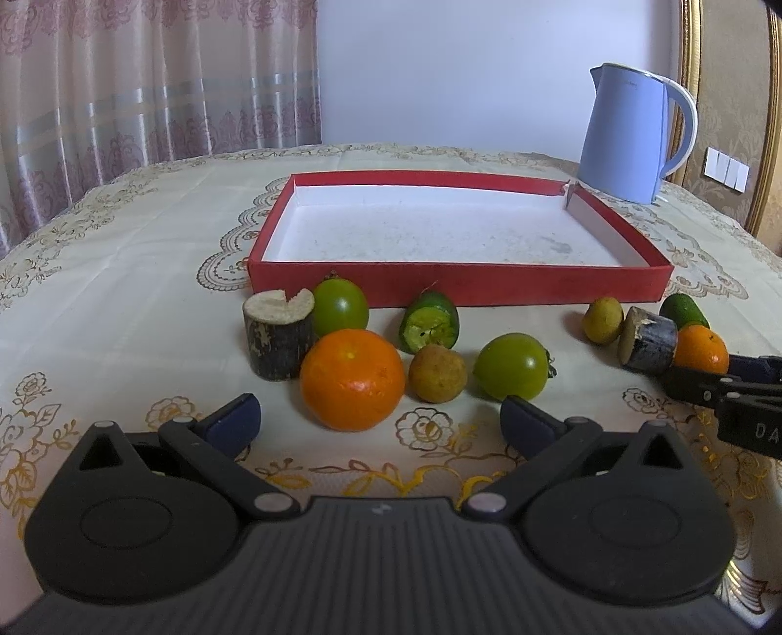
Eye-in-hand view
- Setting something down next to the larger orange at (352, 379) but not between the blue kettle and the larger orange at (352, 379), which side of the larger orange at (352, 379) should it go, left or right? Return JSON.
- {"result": "left"}
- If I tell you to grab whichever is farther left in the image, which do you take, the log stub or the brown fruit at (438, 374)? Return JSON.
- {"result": "the log stub"}
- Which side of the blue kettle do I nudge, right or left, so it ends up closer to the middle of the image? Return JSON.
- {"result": "right"}
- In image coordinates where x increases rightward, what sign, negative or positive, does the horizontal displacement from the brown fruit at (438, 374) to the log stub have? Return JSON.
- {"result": "negative"}
